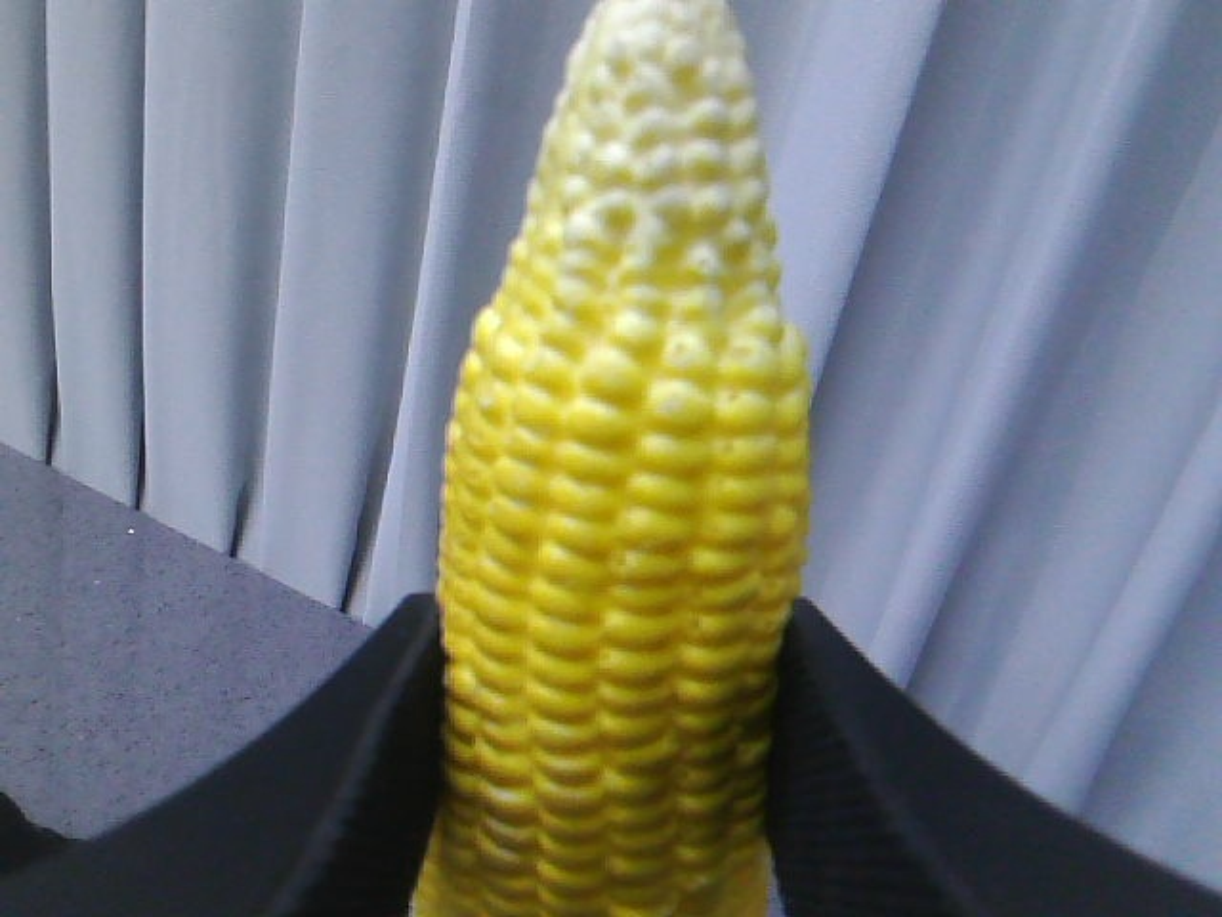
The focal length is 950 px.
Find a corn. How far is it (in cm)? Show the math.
Position in the image: (625, 497)
Opposite edges: (448, 449), (806, 474)
Span in pixels = sqrt((806 - 448)^2 + (474 - 449)^2) = 359 px
True span ≈ 3.8 cm
Distance from the camera = focal length * true span / span in pixels = 950 * 3.8 / 359 = 10.1 cm
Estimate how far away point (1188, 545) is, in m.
0.54
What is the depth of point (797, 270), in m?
0.58
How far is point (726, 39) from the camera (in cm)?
9.2
